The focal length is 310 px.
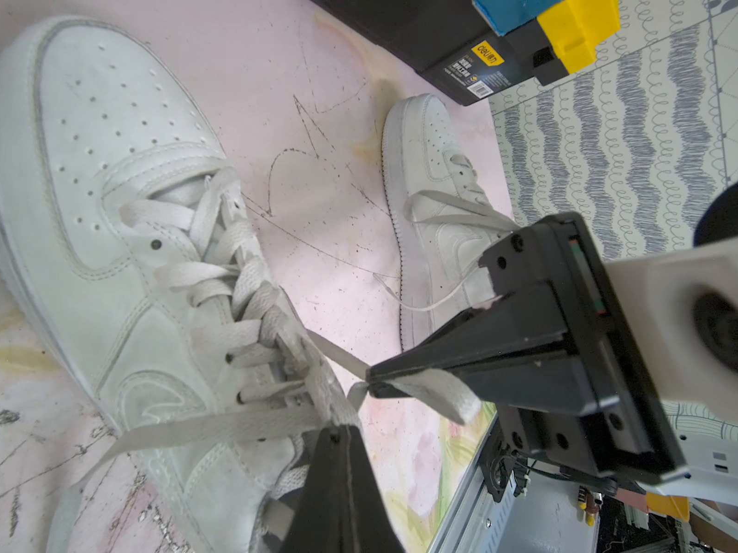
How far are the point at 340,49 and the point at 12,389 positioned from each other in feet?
1.089

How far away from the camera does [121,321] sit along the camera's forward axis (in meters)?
0.112

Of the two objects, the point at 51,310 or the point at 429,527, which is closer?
the point at 51,310

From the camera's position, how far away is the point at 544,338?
0.130 meters

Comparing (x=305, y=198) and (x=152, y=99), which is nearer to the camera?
(x=152, y=99)

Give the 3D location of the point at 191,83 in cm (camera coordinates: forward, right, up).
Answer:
(18.9, -11.6, 11.8)

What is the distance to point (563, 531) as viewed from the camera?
0.653 metres

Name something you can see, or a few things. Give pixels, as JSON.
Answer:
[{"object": "flat lace strand", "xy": [208, 428]}]

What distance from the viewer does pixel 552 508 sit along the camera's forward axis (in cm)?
62.2

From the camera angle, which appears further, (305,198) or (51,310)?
(305,198)

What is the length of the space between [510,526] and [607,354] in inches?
19.15

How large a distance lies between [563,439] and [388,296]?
18.7cm

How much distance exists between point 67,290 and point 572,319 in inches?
7.78

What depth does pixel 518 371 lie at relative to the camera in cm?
12.9

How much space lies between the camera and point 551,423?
0.159 m

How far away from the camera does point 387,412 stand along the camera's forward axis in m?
0.309

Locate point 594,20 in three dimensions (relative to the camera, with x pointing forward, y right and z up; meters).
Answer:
(0.334, 0.226, 0.244)

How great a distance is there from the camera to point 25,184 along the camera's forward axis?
0.104 metres
